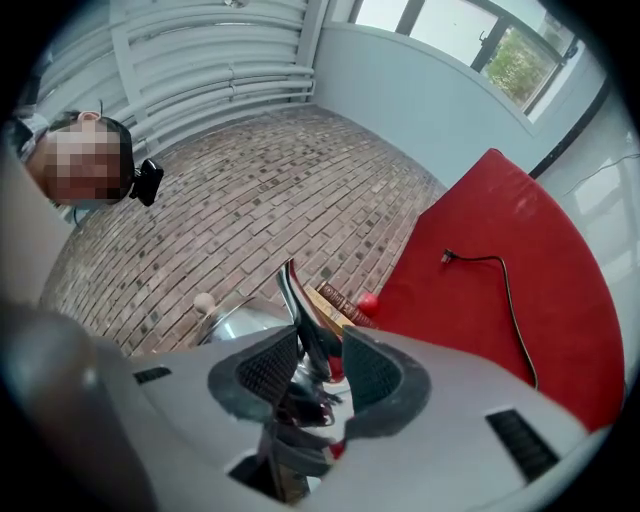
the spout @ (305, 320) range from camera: 4.0 in
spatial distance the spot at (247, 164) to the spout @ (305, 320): 38.4 in
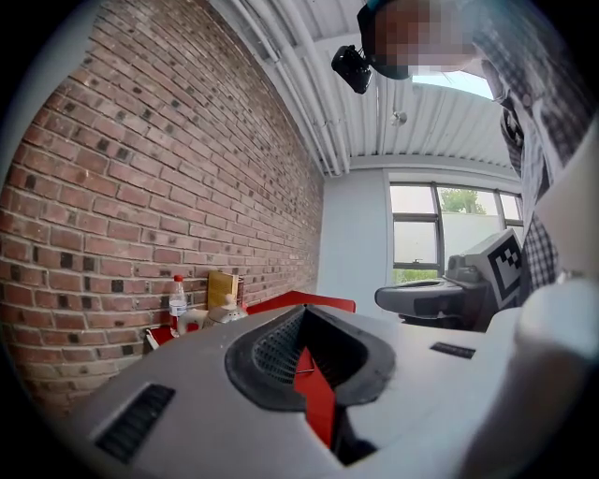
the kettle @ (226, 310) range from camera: 11.0 in
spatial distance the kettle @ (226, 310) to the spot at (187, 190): 19.5 in
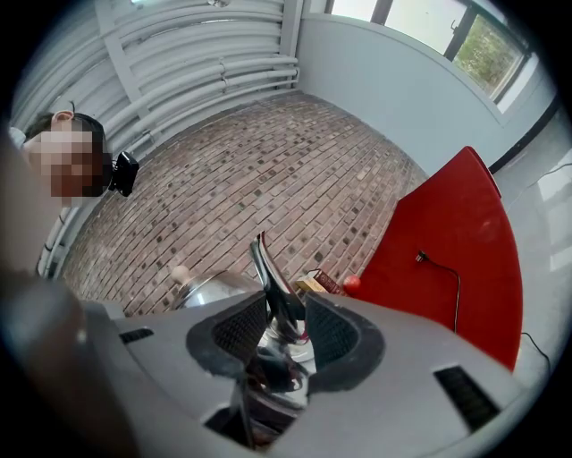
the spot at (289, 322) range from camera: 4.0 in
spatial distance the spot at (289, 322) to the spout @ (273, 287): 1.4 in
